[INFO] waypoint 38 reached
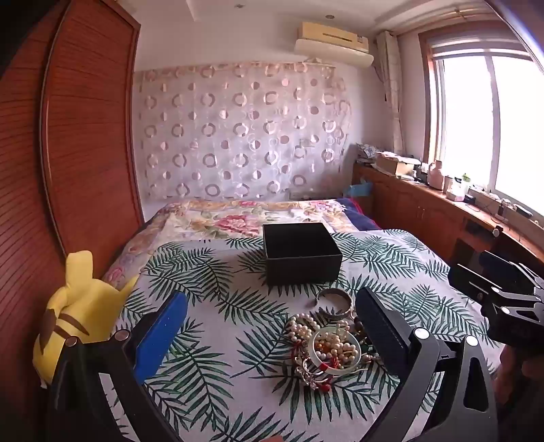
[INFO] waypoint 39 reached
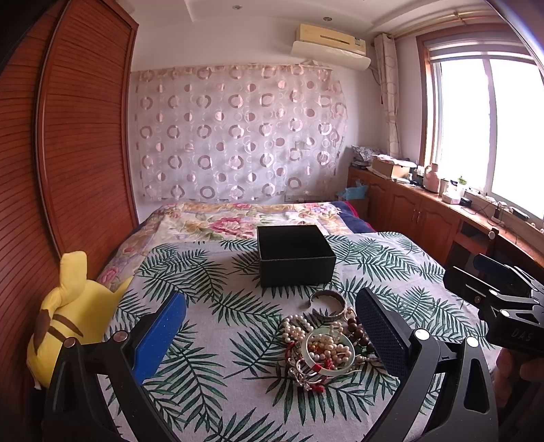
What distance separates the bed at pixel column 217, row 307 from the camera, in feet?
1.0 ft
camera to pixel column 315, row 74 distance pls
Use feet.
6.0 ft
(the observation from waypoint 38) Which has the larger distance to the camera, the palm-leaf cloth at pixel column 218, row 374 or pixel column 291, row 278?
pixel column 291, row 278
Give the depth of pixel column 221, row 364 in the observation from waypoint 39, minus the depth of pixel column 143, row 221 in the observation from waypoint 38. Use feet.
-3.5 ft
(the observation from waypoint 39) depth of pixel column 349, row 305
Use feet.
1.0 ft
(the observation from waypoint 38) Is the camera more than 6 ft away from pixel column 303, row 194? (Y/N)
Y
